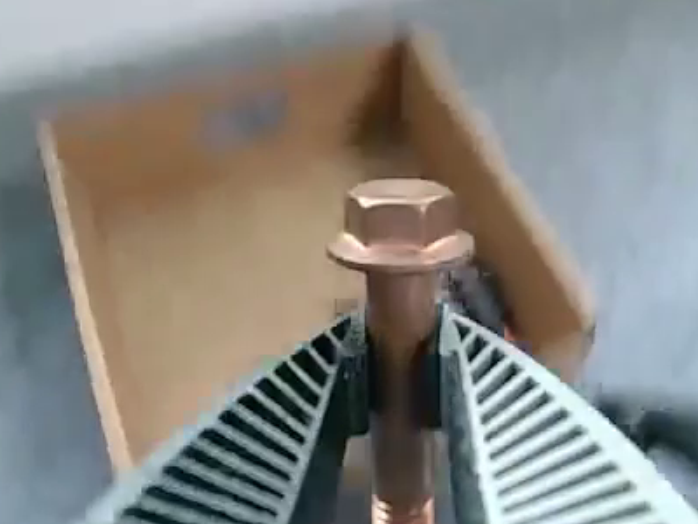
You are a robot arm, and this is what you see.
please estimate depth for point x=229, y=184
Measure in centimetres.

It's roughly 42.5 centimetres from the lens.

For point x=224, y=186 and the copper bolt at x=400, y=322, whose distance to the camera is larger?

Point x=224, y=186.

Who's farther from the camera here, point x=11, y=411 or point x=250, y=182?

That's point x=250, y=182.

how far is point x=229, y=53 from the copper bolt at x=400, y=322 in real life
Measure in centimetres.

That's roughly 41.5 centimetres.

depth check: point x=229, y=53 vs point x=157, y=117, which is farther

Point x=229, y=53 is the more distant one.

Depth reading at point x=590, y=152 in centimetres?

That's 43.9 centimetres.

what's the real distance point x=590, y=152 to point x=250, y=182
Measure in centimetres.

Estimated: 19.2 centimetres.

